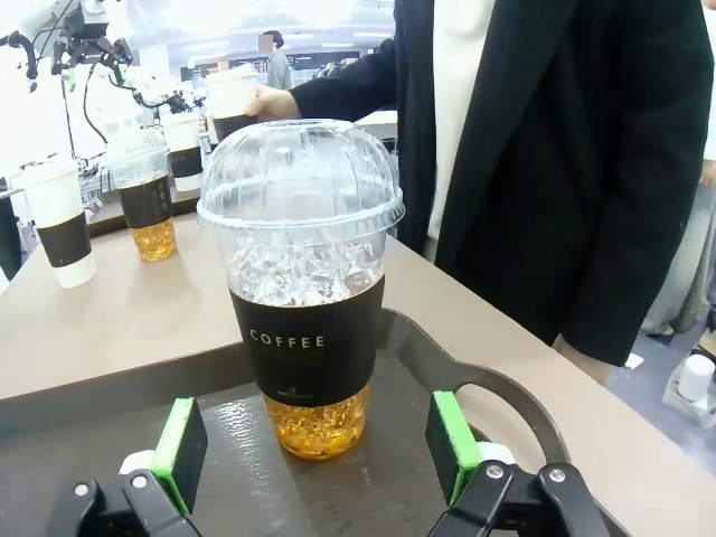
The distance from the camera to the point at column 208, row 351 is 28.0 cm.
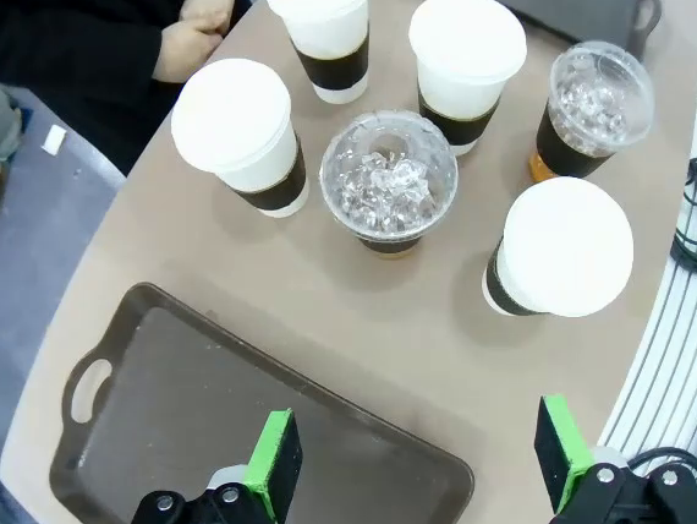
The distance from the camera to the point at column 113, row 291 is 45.2 cm.
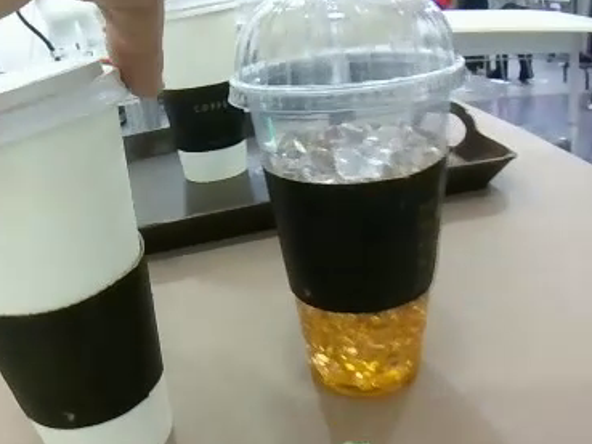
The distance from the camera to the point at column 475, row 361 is 27.7 cm.
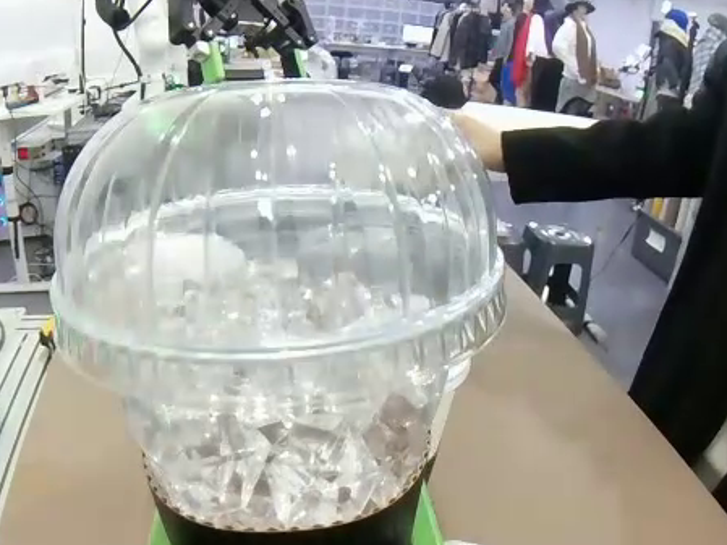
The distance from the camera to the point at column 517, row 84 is 544.8 cm.
